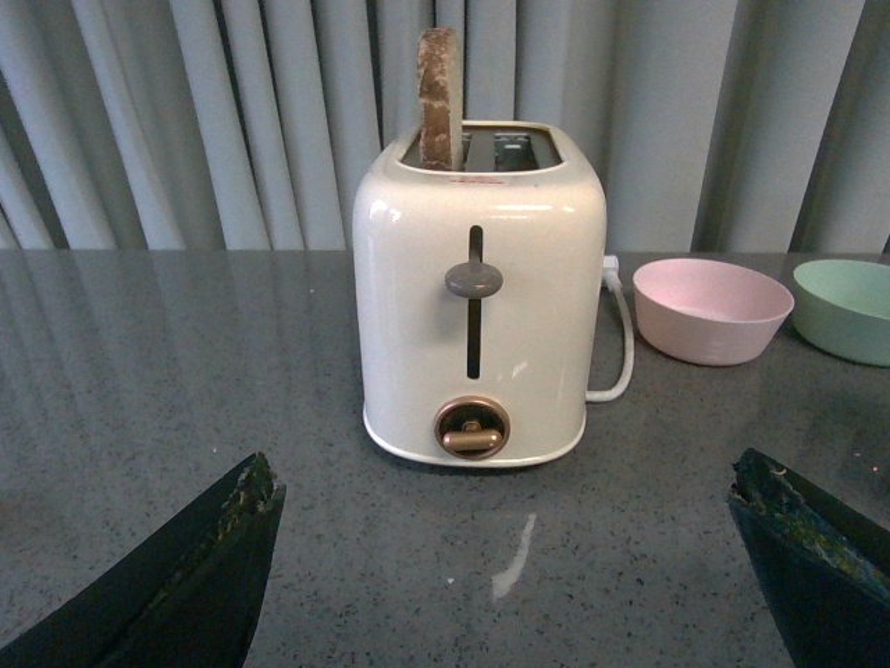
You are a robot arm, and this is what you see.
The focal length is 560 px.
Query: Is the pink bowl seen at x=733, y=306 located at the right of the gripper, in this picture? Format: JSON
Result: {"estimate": true}
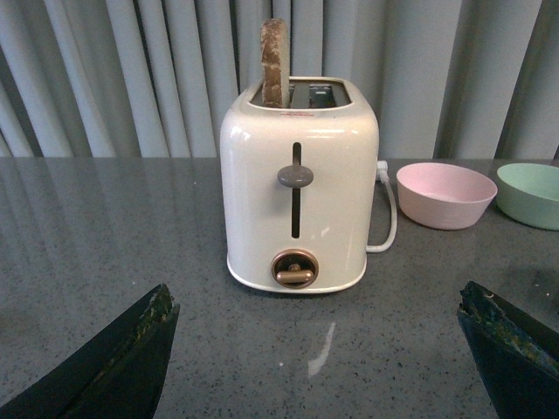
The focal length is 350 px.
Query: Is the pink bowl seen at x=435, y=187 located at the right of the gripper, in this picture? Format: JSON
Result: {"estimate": true}
